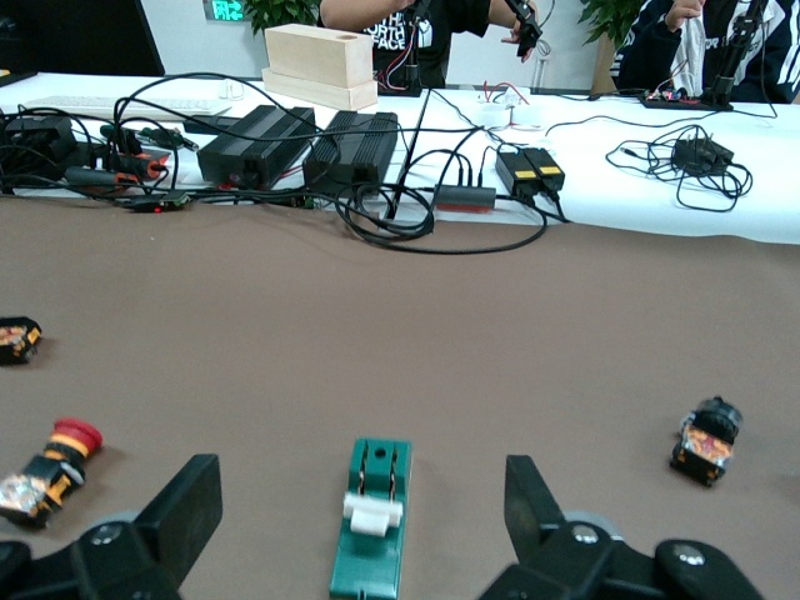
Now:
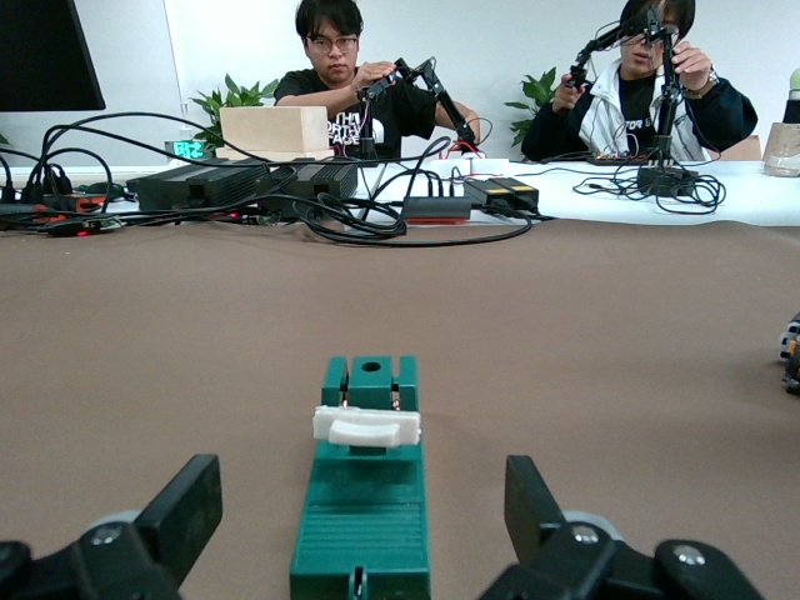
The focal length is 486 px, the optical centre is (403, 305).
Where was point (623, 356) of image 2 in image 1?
[569, 413]
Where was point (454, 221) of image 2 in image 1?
[479, 210]
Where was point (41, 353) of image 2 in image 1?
[159, 368]
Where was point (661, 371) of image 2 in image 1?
[592, 432]
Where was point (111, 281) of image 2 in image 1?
[193, 283]
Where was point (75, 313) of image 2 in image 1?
[173, 323]
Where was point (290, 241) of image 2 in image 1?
[332, 236]
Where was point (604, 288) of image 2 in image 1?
[583, 326]
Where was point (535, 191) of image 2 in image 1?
[562, 175]
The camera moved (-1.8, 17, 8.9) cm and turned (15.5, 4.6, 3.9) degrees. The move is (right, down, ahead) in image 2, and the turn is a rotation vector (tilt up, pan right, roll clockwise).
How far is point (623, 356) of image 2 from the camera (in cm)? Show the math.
Same point in image 1: (569, 413)
Lens distortion: small
With the camera's turn undone = (569, 413) rotated by (-15.5, -4.6, -3.9) degrees = (553, 547)
Disparity in y = 547 - 356 = 191 px
Pixels from centre = 547 - 305 = 242 px
Depth = (focal length × move down - pixels from centre × move ahead) / disparity = (486 × 17 - 242 × 8.9) / 191 = (8262 - 2153.8) / 191 = 6108.2 / 191 = 32.0 cm
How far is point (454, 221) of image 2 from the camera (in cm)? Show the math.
Same point in image 1: (479, 210)
Lens distortion: small
With the camera's turn undone = (479, 210) rotated by (-15.5, -4.6, -3.9) degrees = (436, 339)
Disparity in y = 339 - 221 = 118 px
Pixels from centre = 339 - 305 = 34 px
Depth = (focal length × move down - pixels from centre × move ahead) / disparity = (486 × 17 - 34 × 8.9) / 118 = (8262 - 302.6) / 118 = 7959.4 / 118 = 67.5 cm
